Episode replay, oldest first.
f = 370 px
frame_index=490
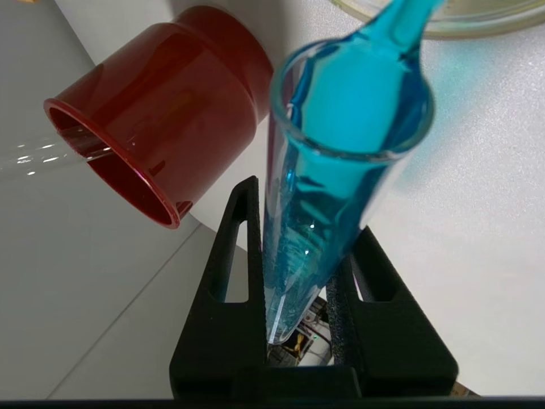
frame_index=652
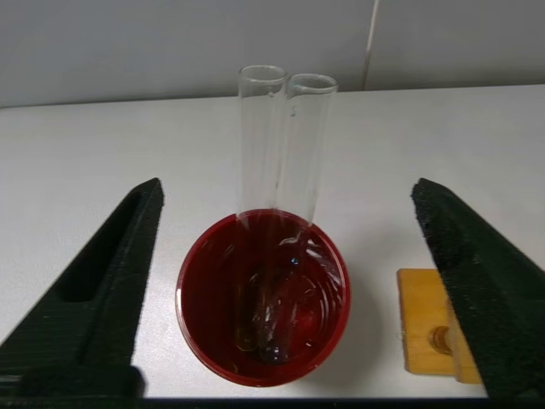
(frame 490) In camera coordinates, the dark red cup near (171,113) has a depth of 156 millimetres.
